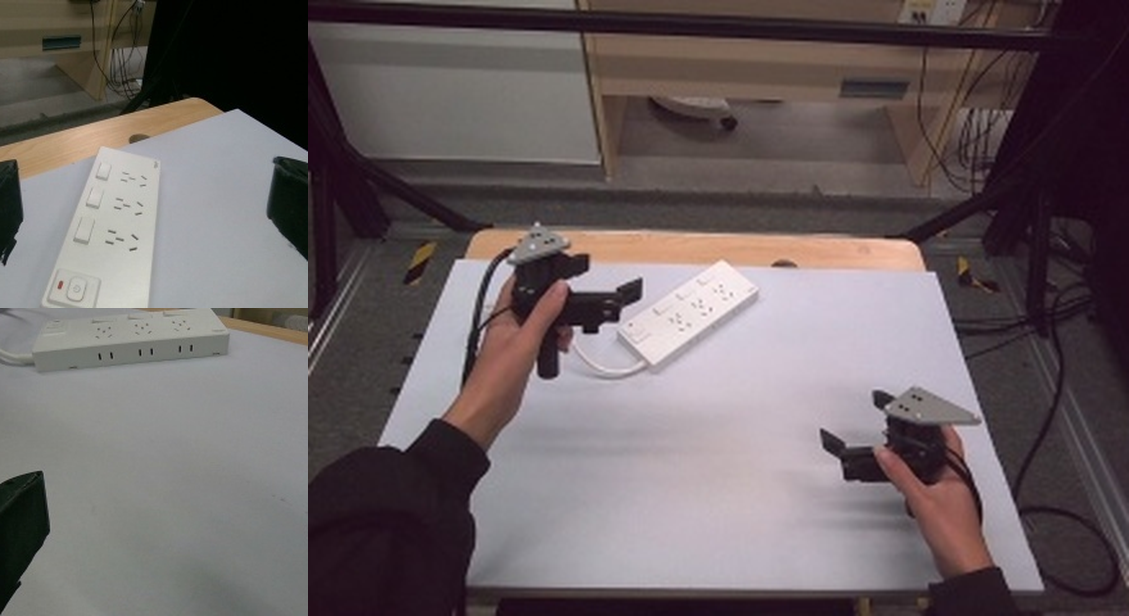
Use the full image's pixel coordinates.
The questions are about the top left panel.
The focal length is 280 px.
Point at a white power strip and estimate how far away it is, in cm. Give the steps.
Location: (105, 230)
Edges: (69, 227), (154, 235)
Apparent size = sqrt((154 - 69)**2 + (235 - 227)**2) = 85 px
True size ~ 8.6 cm
Depth = focal length * true size / apparent size = 280 * 8.6 / 85 = 28.3 cm
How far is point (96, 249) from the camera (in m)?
0.258
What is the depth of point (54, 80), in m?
1.909
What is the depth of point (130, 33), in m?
1.610
